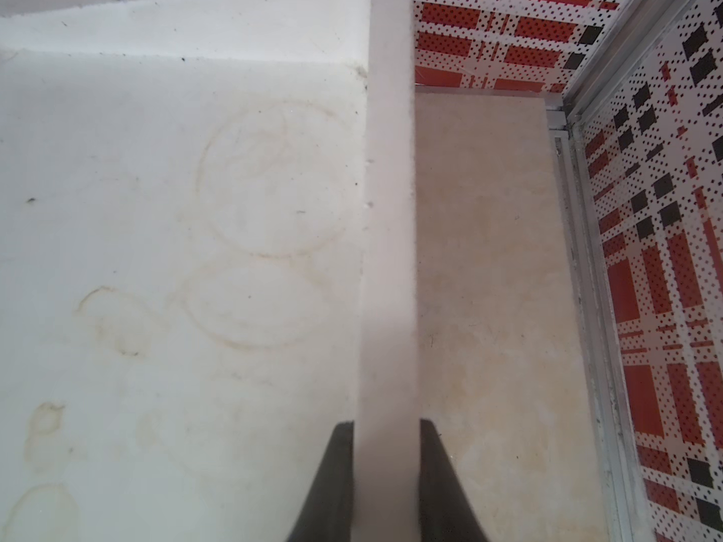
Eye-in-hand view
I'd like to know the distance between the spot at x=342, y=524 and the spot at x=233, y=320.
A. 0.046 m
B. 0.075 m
B. 0.075 m
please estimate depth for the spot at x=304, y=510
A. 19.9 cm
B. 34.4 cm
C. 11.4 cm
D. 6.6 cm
D. 6.6 cm
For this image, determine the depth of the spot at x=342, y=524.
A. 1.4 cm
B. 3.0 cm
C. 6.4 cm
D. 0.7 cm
C. 6.4 cm
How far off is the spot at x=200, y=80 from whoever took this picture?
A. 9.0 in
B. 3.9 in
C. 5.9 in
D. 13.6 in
C. 5.9 in
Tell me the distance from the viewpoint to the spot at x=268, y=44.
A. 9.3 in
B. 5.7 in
B. 5.7 in
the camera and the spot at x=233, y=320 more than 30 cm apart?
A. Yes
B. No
B. No
